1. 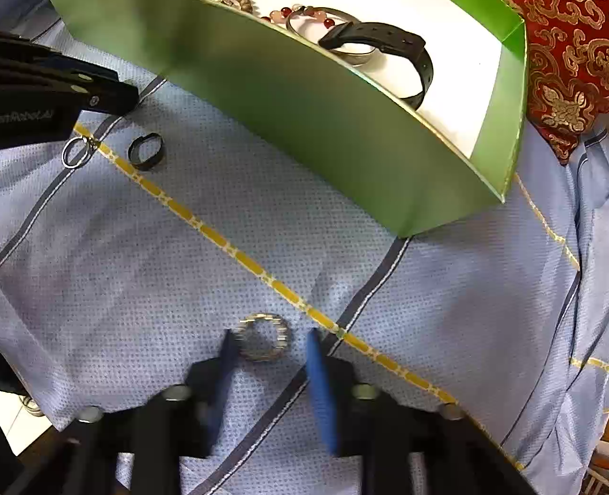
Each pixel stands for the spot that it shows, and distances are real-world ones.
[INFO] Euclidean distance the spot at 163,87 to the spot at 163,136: 4.4 centimetres.
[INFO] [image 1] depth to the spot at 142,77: 15.4 centimetres.
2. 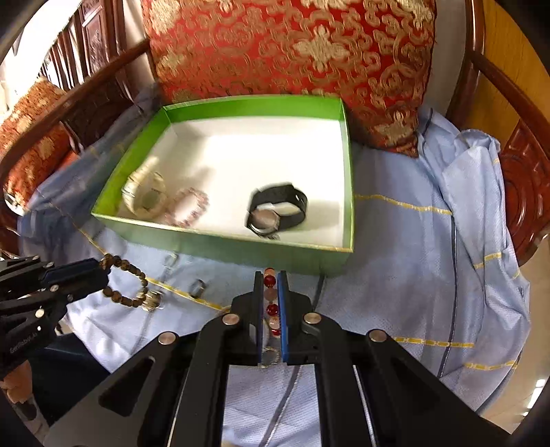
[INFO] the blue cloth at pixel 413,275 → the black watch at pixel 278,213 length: 14.5 centimetres.
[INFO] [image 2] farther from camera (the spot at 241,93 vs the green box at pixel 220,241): The spot at 241,93.
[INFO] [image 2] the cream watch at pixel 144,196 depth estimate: 22.4 centimetres.
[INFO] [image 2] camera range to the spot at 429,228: 17.9 centimetres.
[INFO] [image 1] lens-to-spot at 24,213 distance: 12.0 centimetres.
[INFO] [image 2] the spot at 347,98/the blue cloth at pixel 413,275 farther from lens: The spot at 347,98.
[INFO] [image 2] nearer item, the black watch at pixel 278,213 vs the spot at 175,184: The black watch at pixel 278,213.
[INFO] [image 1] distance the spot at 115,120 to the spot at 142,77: 4.0 centimetres.
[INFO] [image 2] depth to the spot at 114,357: 14.8 centimetres.
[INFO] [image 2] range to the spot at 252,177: 23.9 centimetres.
